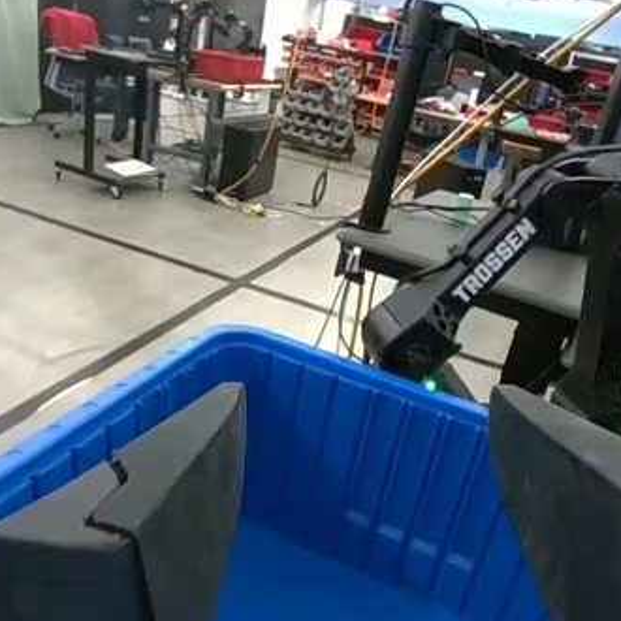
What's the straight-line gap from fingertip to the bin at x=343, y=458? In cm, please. about 44.1 cm
